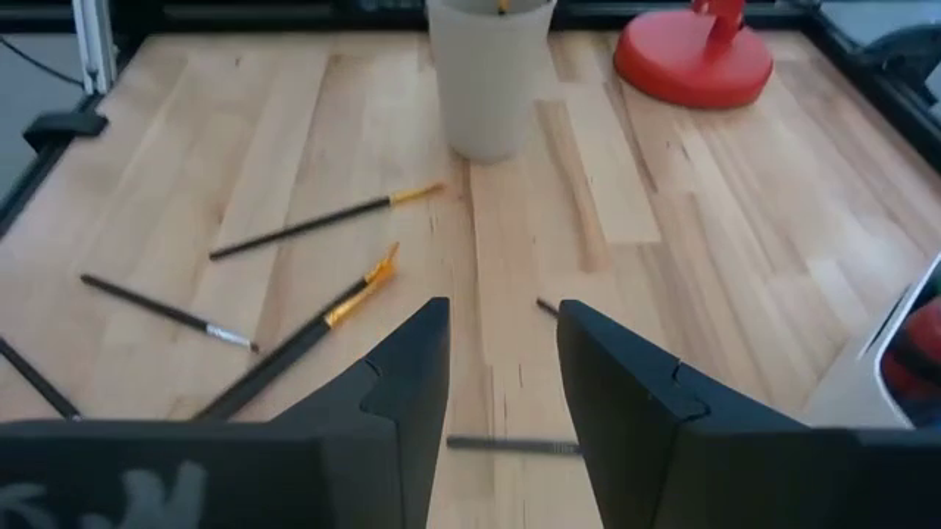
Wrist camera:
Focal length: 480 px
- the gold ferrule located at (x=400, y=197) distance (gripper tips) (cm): 26.6
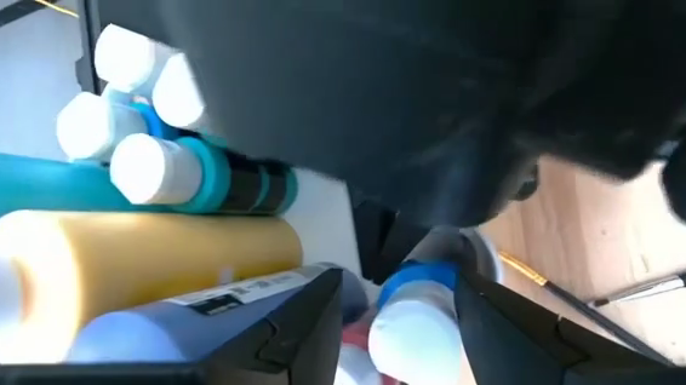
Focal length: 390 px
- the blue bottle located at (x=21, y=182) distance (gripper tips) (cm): 13.5
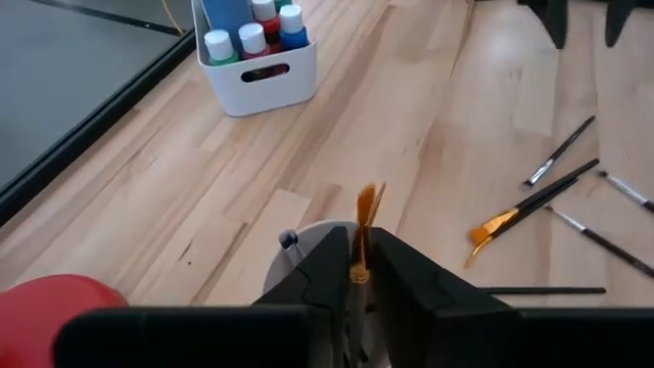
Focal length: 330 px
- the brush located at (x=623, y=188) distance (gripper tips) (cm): 37.7
